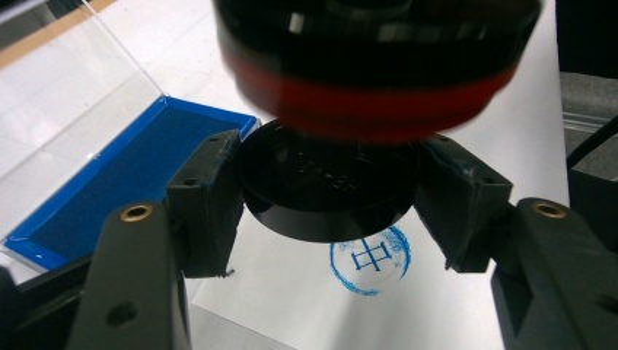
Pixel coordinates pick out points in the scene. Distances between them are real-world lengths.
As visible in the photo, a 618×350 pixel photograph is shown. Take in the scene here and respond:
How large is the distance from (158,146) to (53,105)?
0.486 ft

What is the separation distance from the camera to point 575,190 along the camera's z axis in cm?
22.6

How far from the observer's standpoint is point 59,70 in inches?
12.31

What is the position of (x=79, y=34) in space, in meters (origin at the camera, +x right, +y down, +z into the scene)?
(-0.265, -0.163, 0.362)

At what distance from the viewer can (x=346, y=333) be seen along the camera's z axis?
14.1cm

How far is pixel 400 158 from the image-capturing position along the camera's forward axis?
0.296ft

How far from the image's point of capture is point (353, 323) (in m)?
0.14

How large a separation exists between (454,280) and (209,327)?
0.12 m

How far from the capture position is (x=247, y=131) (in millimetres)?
210

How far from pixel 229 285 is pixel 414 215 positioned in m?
0.10

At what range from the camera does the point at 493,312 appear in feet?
0.46

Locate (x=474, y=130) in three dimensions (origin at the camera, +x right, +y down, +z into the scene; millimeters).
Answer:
(110, -30, 209)

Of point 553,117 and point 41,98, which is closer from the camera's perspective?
point 553,117

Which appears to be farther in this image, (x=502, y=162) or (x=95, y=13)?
(x=95, y=13)

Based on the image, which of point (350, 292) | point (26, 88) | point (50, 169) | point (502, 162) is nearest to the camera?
point (350, 292)

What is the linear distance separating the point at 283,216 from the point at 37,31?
0.49 meters

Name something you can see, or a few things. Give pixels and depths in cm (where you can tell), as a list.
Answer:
- red band [379, 95]
- black round cap [328, 193]: 8.8 cm

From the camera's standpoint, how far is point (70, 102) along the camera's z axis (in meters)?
0.28
